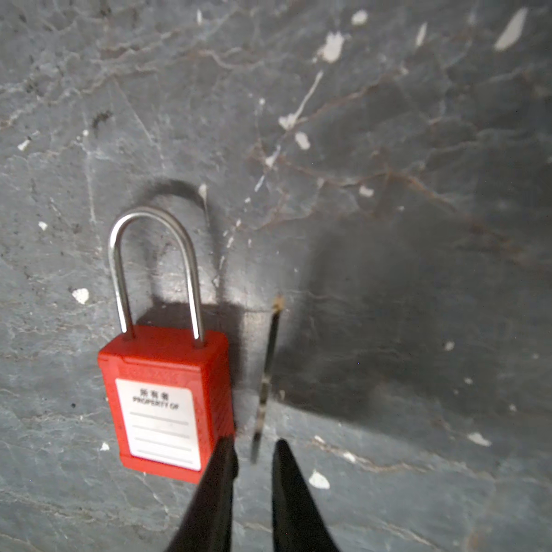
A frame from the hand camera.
If you had to point to where the red padlock isn't, would you point left or right of centre?
Options: left | right
right
Would the claim 'the red padlock sits to the left of the thin key seen at [266, 382] from the camera's view' be accurate?
Options: no | yes
yes
